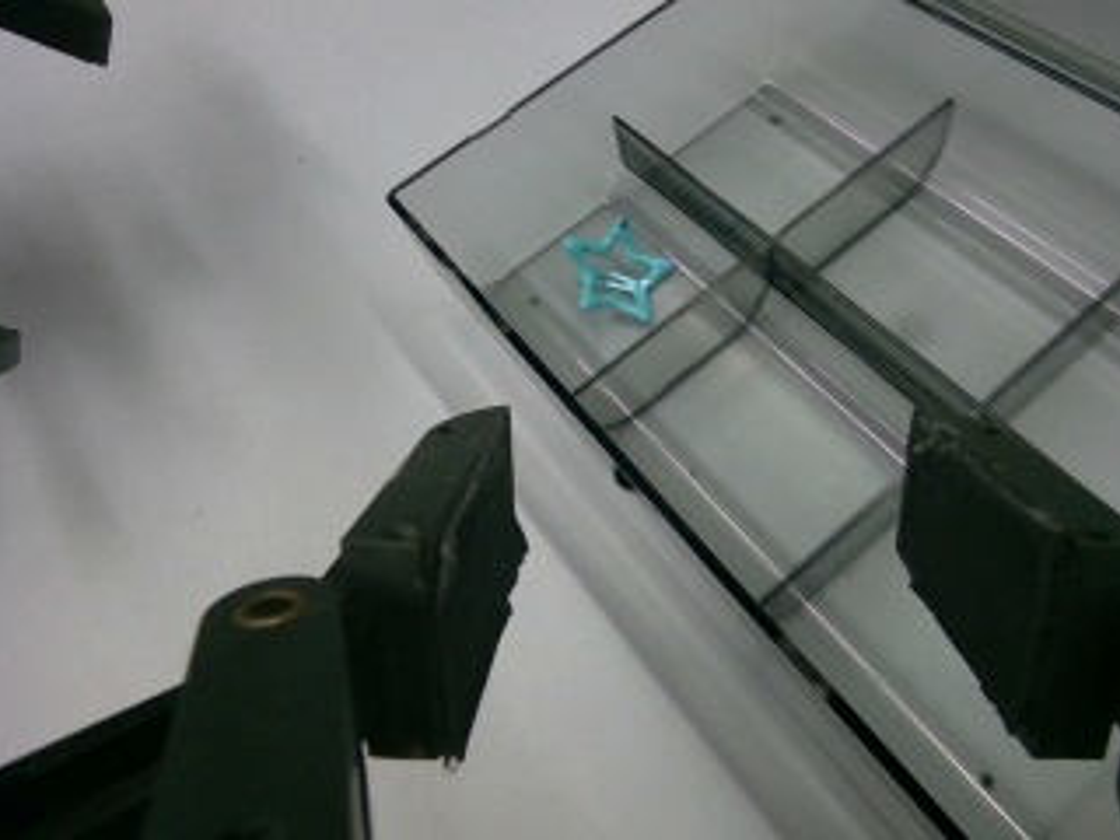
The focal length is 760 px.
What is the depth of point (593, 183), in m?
0.210
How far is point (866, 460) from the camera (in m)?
0.170
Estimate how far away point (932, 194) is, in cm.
19.9
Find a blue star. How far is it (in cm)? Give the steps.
Position in the image: (614, 288)
Opposite edges: (577, 286), (669, 263)
Apparent size = √((669 − 577)² + (286 − 263)²) = 95 px
Physical size ≈ 2.5 cm
Distance from the camera = focal length × physical size / apparent size = 760 × 2.5 / 95 = 20.0 cm
